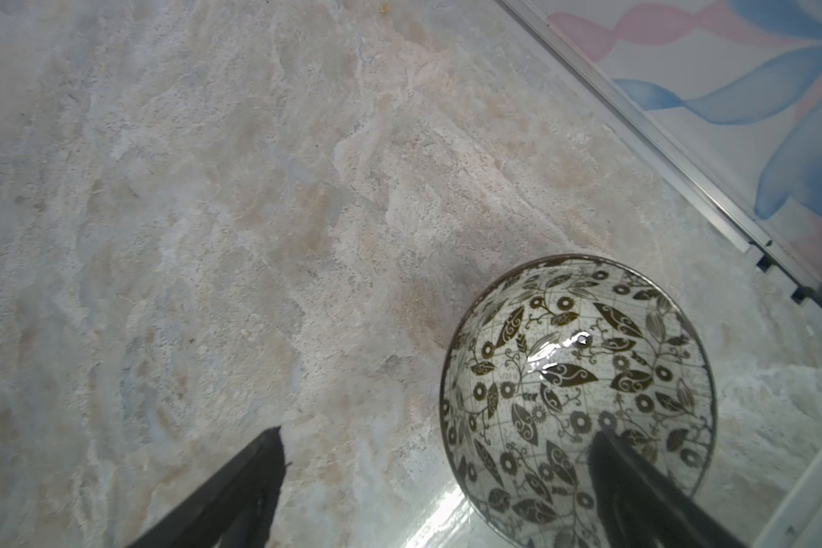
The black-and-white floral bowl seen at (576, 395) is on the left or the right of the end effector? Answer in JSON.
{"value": "right"}

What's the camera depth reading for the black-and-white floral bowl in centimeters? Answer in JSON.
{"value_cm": 18.0}

